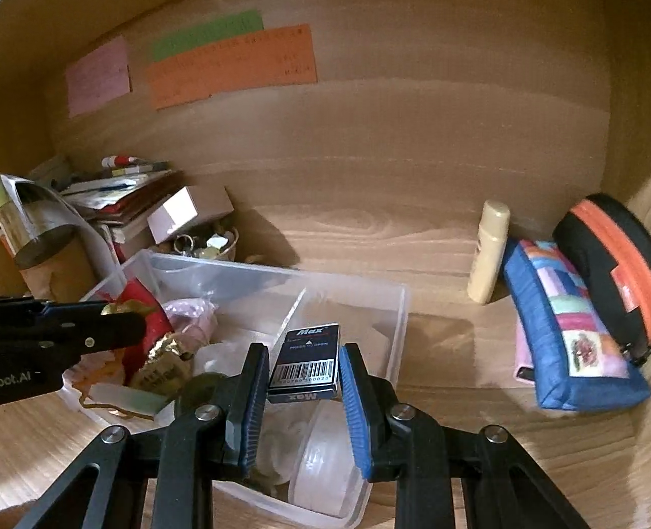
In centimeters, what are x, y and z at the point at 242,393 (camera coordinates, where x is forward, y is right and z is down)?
(8.3, -2.3, 3.7)

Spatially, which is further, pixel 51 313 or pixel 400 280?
pixel 400 280

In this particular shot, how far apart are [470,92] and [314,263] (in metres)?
0.26

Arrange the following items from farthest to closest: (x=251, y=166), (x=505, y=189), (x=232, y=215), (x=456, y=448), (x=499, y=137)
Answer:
(x=232, y=215)
(x=251, y=166)
(x=505, y=189)
(x=499, y=137)
(x=456, y=448)

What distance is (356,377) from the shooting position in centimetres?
9.3

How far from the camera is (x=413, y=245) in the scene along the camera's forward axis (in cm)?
33.3

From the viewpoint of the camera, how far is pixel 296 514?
0.298ft

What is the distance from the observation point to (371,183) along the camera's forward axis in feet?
1.01

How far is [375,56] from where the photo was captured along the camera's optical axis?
23.9cm

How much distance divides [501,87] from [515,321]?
224 mm

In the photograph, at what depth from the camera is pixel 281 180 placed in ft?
1.07

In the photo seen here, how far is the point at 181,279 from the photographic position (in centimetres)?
27.5

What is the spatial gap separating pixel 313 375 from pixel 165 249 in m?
0.26

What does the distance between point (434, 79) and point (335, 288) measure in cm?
21.0

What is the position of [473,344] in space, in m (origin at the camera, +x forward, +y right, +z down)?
(0.250, 0.132, 0.069)

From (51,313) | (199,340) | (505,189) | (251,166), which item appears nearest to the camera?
(51,313)

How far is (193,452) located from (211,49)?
0.35 meters

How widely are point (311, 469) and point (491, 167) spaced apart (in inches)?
11.55

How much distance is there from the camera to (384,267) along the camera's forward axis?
0.35 meters

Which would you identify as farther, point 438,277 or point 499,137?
point 438,277

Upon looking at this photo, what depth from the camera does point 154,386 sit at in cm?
17.6

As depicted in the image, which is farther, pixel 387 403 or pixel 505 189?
pixel 505 189

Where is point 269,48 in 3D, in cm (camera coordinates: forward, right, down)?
(25.1, -5.0, -21.3)
